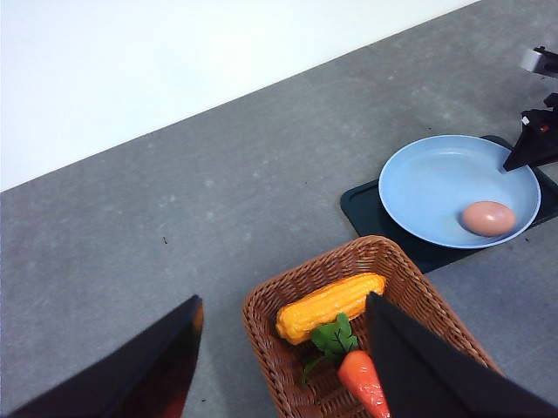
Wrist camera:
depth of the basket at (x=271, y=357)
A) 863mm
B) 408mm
B
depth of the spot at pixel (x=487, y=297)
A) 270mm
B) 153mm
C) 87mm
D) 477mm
D
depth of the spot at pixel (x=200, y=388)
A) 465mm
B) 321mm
A
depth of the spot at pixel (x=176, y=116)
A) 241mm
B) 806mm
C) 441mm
B
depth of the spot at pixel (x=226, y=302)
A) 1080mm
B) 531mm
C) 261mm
B
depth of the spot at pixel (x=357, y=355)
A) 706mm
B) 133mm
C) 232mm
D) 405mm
D
